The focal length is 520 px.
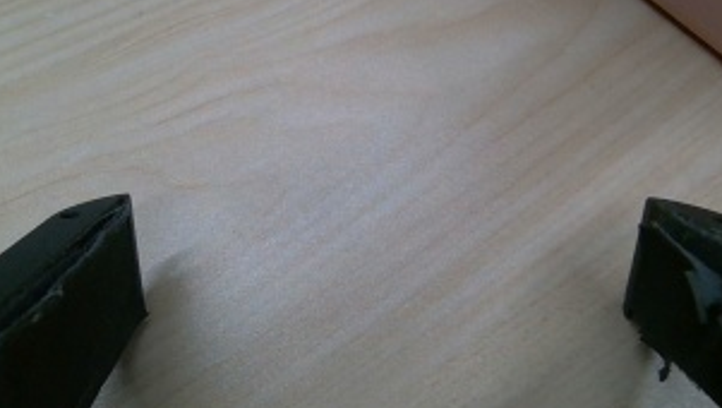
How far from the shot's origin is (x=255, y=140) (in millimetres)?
115

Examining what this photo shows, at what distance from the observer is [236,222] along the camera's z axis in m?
0.107

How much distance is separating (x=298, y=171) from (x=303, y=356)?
1.52 inches

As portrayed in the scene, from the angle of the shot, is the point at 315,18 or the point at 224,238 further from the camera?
the point at 315,18

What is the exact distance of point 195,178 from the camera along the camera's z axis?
4.35 inches

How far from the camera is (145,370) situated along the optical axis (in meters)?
0.094

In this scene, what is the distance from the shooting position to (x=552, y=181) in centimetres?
11.4

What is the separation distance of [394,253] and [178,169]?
50 mm

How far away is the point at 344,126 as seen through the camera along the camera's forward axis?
11.8cm

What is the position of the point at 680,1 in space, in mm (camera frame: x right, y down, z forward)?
(77, -49, 128)

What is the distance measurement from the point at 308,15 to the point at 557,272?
0.279 ft

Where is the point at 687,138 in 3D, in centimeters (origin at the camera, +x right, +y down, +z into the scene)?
(7.3, -1.5, 12.0)

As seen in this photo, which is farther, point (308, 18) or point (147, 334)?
point (308, 18)

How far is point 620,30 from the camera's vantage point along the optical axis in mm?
133

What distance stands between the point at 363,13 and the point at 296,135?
4.0 cm

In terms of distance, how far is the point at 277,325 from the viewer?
9.8 cm

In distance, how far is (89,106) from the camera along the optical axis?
0.386 feet

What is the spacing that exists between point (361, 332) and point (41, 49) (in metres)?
0.104

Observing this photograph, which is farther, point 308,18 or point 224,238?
point 308,18

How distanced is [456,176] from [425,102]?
0.020 metres

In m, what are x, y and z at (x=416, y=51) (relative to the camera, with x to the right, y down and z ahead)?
(0.013, -0.037, 0.128)
